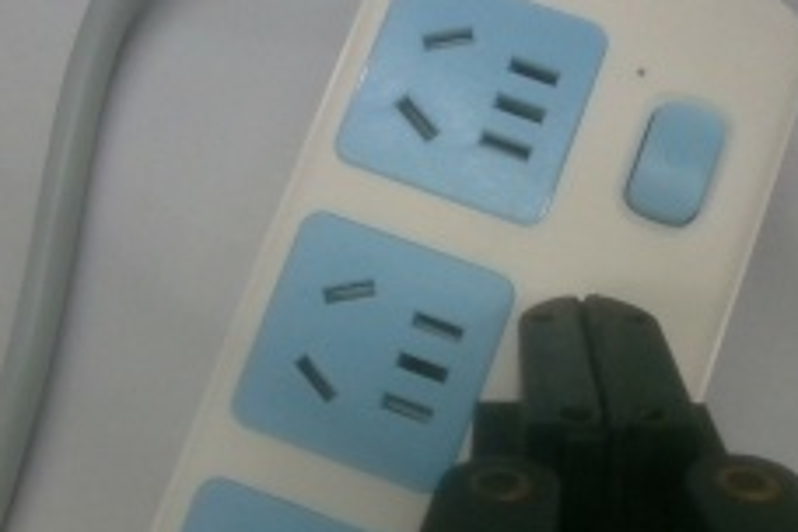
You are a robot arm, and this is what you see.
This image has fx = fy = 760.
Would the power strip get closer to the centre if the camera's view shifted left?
No
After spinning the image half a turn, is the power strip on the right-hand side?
No
